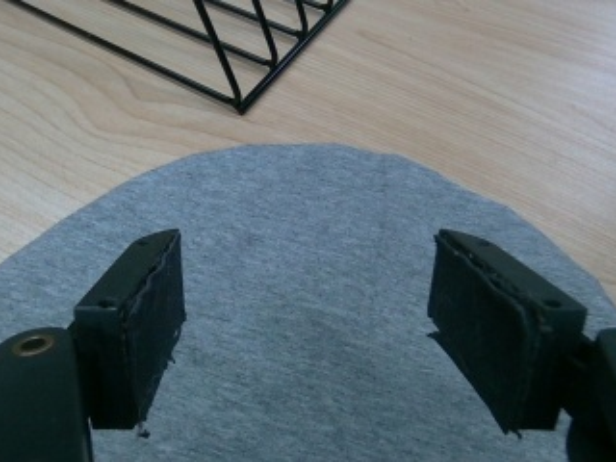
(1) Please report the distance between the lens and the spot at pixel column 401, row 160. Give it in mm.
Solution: 181 millimeters
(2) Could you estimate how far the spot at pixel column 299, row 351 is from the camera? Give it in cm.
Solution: 13.7 centimeters
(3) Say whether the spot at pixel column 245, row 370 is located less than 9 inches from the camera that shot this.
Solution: yes
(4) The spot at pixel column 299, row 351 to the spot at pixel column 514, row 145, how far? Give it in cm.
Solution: 14.4 centimeters
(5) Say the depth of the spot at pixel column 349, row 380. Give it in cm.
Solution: 13.4 centimeters
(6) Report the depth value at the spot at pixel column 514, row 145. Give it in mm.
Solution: 204 millimeters
